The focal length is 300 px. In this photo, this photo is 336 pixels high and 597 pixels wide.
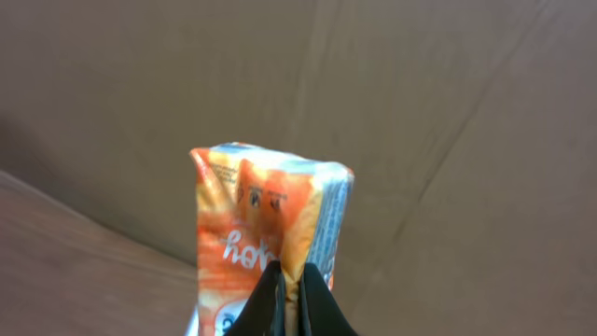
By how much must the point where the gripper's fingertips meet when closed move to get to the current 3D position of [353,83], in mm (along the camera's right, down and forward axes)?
(48, -105, 160)

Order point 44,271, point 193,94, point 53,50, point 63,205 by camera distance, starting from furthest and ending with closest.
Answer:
point 63,205
point 44,271
point 53,50
point 193,94

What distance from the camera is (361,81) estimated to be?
0.825ft

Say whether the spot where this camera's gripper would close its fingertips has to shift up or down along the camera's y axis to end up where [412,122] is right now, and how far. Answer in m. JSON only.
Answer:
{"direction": "up", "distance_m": 0.072}

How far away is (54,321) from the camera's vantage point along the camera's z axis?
1.121ft

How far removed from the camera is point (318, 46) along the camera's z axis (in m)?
0.25

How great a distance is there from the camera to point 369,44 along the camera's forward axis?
235 mm

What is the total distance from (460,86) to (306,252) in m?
0.21

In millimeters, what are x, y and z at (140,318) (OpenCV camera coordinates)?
(-189, 185, 364)

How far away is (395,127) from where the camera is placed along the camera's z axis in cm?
26.1

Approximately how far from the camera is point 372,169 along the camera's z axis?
28.8 centimetres

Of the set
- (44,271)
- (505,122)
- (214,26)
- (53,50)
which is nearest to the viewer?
(505,122)

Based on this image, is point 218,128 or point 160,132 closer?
point 218,128

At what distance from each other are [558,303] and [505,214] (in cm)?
11.9

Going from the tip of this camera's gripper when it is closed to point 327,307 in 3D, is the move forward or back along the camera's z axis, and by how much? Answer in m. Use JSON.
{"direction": "back", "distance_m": 0.030}

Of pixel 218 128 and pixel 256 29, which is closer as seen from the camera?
pixel 256 29

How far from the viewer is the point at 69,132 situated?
16.12 inches

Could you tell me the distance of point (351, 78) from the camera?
0.25 meters

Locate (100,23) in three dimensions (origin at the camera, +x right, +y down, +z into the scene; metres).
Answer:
(-0.201, -0.146, 0.307)

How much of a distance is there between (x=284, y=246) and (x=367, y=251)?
27.3cm

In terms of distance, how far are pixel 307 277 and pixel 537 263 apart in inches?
12.15

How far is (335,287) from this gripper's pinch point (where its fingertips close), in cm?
31.6

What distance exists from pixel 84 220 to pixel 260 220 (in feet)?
1.60

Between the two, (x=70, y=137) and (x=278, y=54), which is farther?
(x=70, y=137)

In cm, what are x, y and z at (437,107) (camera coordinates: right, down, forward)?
(11.4, -4.7, 24.3)

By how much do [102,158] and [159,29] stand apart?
222mm

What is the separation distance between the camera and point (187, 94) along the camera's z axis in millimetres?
315
